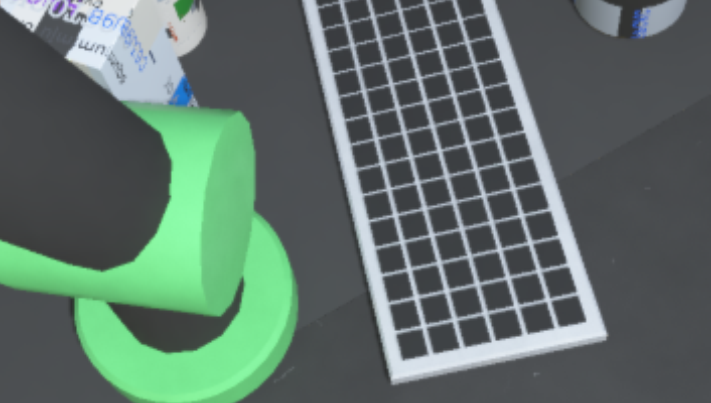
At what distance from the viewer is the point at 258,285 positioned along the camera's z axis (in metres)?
0.769

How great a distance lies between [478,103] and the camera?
0.827 m

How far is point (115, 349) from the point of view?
2.492 feet

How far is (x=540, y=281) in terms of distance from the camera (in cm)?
77.6

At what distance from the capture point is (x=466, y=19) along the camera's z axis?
85.6cm

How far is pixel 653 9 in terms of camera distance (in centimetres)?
82.0

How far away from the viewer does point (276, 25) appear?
2.919ft
